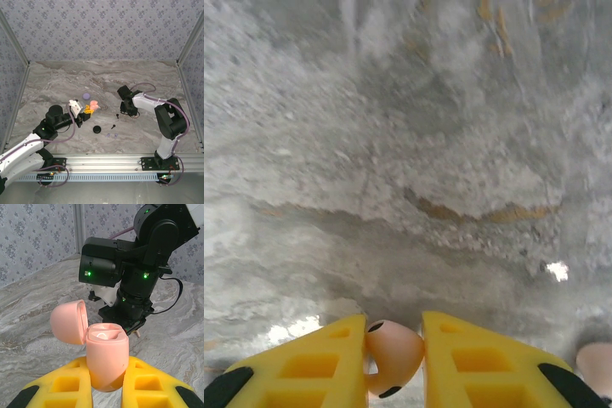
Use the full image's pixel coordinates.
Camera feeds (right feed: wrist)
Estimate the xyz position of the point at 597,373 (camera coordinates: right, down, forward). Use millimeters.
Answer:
(50, 45, 90)

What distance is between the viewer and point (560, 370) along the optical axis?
0.205ft

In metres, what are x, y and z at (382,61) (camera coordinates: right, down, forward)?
(-0.006, -0.033, 0.078)

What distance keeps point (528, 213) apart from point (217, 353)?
102 millimetres

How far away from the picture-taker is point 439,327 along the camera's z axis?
0.082 metres

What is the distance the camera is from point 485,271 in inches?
3.62

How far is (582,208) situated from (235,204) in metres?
0.091

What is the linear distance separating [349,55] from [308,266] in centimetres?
5.6

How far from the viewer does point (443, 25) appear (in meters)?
0.075

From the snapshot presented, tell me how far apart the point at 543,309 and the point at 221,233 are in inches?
3.66

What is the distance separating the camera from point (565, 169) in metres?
0.084

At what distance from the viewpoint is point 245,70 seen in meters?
0.078

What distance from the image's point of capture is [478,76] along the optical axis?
78 mm

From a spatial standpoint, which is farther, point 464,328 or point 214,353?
point 214,353

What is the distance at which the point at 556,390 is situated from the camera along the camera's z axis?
0.057 meters
